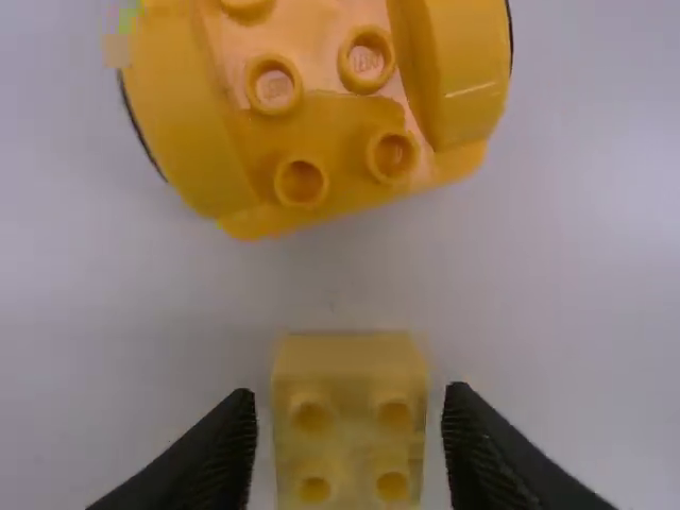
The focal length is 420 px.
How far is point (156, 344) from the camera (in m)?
0.10
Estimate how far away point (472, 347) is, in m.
0.11
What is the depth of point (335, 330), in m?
0.10
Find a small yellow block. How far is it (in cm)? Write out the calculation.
Location: (349, 367)
Edges: (272, 420), (426, 420)
Apparent size = 426 - 272 = 154 px
True size ≈ 3.2 cm
Depth = focal length * true size / apparent size = 420 * 3.2 / 154 = 8.7 cm
